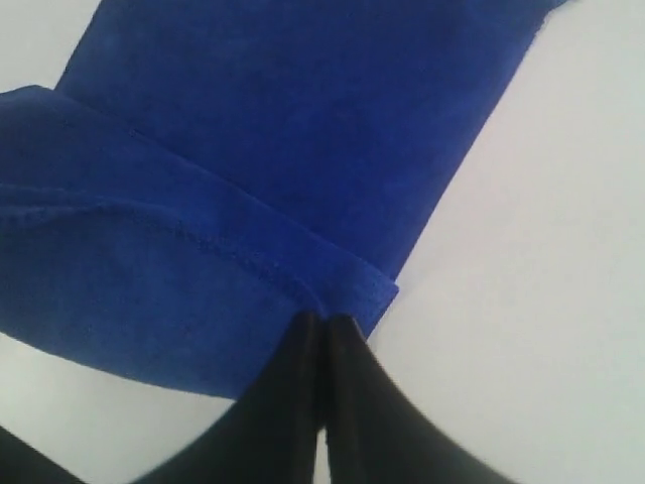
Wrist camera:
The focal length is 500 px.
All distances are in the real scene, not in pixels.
dist the spot at (x=419, y=107) to the spot at (x=397, y=455) = 309mm
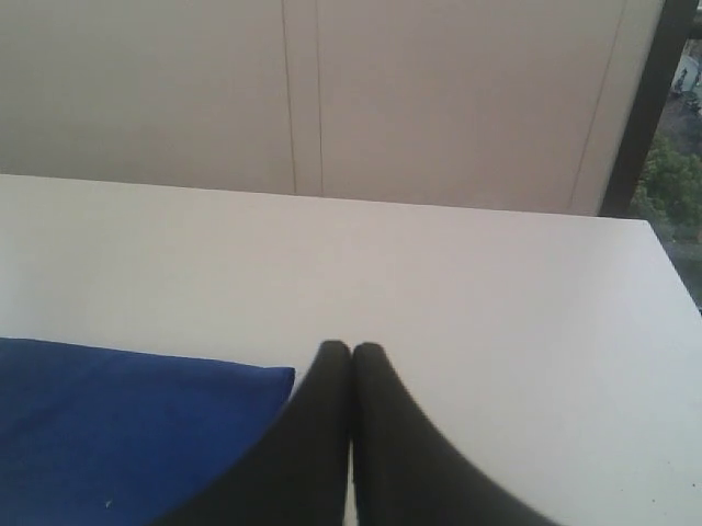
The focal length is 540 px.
dist the spot at (x=455, y=137) to the spot at (x=56, y=198) = 605mm
